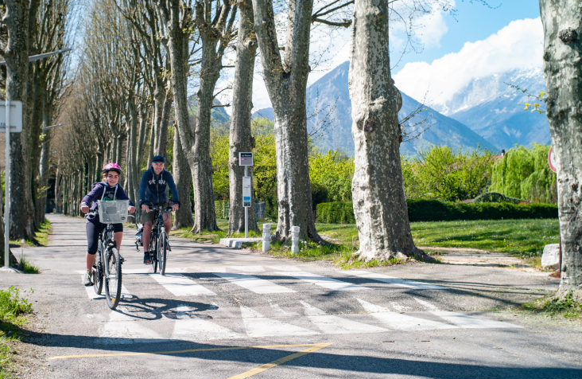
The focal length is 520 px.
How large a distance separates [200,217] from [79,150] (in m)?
37.1

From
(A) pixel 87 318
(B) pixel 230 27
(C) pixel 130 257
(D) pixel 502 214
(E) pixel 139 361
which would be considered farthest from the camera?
(D) pixel 502 214

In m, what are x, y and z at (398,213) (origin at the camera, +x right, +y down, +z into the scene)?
(2.06, 0.46, 9.95)

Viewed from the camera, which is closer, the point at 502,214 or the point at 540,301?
the point at 540,301

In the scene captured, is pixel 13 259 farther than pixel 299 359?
Yes

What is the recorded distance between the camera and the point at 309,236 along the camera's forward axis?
44.7ft

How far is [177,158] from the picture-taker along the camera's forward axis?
85.2ft

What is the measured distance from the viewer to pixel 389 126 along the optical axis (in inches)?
395

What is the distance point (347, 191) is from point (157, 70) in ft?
72.6

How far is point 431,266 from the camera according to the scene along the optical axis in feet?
30.9

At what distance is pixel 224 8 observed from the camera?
69.7 ft

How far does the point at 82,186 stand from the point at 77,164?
2761mm

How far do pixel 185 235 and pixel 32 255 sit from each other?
26.9ft

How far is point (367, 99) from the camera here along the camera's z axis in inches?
395

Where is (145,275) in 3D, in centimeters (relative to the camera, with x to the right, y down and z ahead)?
(-259, 153, 925)

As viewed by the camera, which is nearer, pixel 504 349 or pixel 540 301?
pixel 504 349

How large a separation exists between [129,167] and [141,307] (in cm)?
2883

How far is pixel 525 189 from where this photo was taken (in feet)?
135

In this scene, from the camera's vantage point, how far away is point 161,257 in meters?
9.18

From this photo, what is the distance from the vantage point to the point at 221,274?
9343 millimetres

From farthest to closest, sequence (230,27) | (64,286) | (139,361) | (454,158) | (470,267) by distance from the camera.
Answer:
(454,158), (230,27), (470,267), (64,286), (139,361)

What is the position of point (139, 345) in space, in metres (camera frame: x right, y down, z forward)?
(-1.45, 1.49, 4.95)

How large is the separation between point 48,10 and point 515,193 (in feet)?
120
